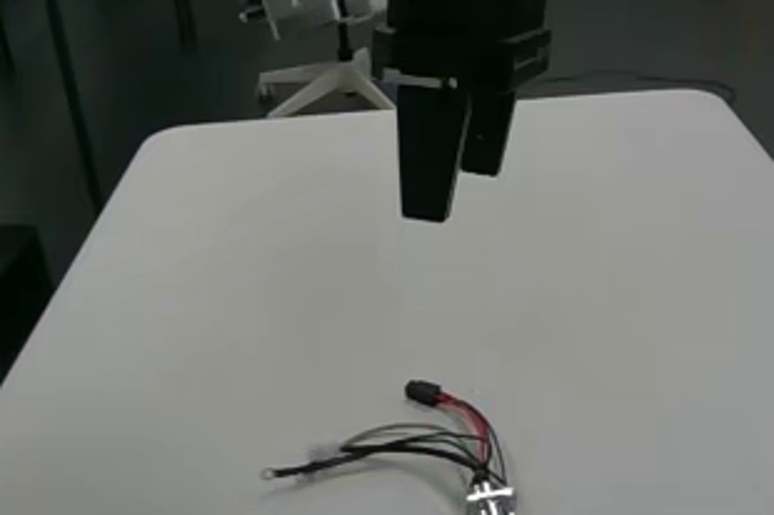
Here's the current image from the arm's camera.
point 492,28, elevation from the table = 343 millimeters
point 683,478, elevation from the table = 0 millimeters
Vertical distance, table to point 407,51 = 334 millimeters
